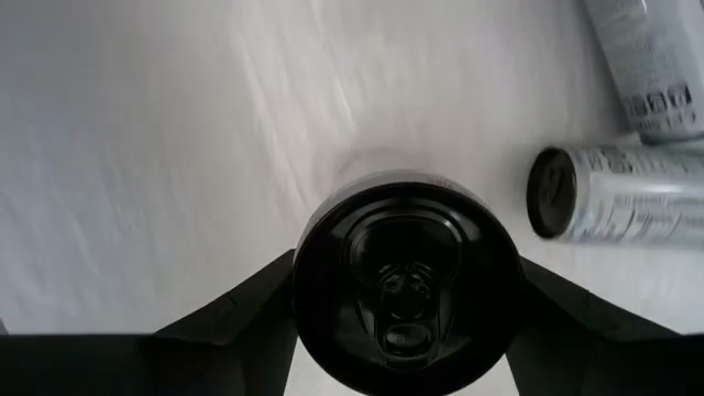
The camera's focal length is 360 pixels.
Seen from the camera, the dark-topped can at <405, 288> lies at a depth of 8.2 centimeters.
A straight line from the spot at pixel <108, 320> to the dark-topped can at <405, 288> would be 26.7 centimeters long.
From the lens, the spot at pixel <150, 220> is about 24.1 centimeters away.
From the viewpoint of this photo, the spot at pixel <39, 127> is 23.5 centimeters away.
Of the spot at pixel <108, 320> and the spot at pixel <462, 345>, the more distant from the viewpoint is the spot at pixel <108, 320>.
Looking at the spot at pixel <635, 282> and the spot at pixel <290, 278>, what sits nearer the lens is the spot at pixel <290, 278>.
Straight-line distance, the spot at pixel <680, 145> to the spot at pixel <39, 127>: 37.9 centimeters.
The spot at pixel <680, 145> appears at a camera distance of 17.5 centimeters.
